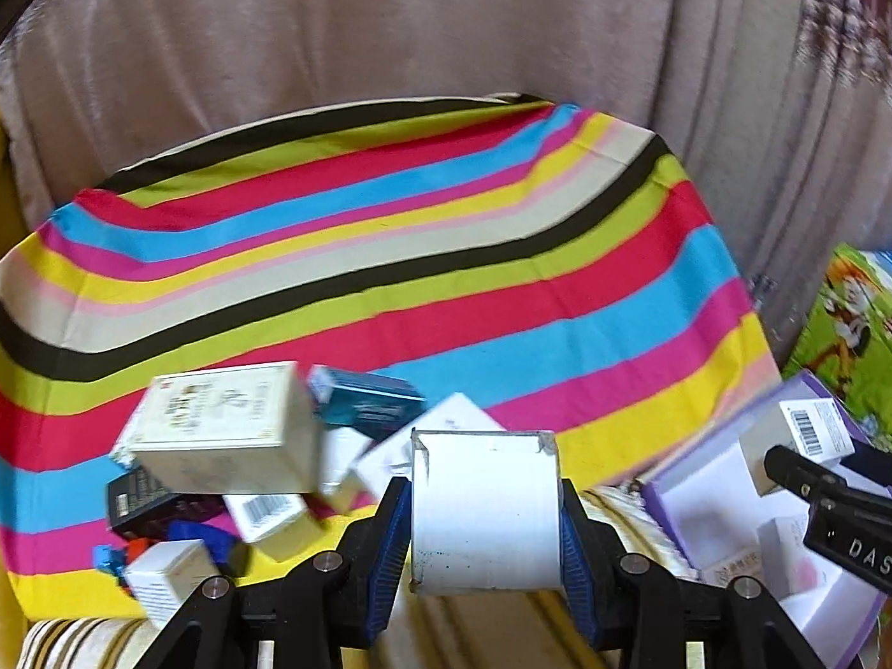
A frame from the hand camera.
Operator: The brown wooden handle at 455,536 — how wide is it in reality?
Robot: Not in frame.
Operator: Before I do anything, I need to know how wide the plain white box at 484,511 is.
Robot: About 1.6 in.
